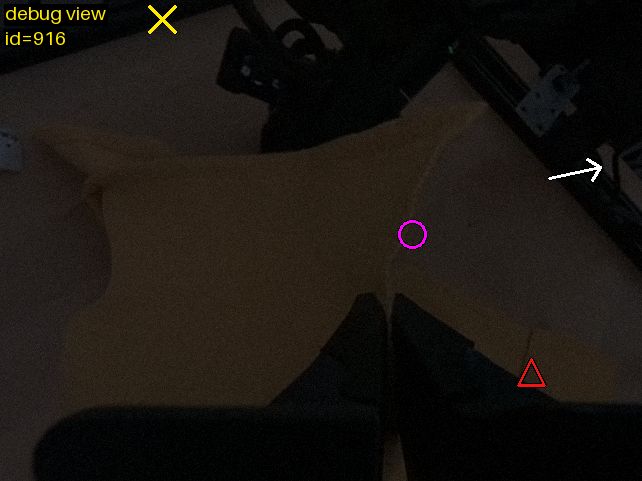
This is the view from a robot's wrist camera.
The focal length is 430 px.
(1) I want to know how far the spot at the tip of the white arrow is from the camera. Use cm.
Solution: The spot at the tip of the white arrow sits about 58 cm away.
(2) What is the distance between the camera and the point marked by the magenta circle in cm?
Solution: Around 44 cm.
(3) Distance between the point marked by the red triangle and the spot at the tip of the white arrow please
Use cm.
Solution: About 34 cm, straight-line.
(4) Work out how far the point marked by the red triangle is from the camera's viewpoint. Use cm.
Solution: Around 43 cm.
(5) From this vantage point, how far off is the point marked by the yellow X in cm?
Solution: I'd estimate 41 cm.
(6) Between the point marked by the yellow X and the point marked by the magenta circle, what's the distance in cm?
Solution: 32 cm or so.
